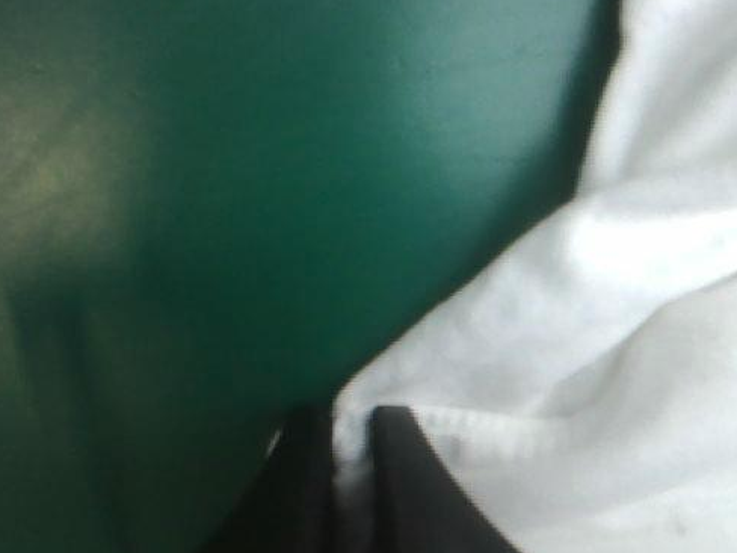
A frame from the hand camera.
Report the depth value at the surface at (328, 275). Roughly 10.9 centimetres.
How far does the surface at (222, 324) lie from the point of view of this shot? Roughly 11.1 centimetres.
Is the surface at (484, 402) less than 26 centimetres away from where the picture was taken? Yes.
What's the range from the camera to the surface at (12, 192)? Roughly 10.2 centimetres.
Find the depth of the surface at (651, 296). Roughly 10.8 centimetres.
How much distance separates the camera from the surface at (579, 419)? Roughly 11.6 centimetres.
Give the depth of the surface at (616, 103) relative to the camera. Roughly 10.2 centimetres.
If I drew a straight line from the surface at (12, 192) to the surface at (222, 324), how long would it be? Roughly 3.4 centimetres.
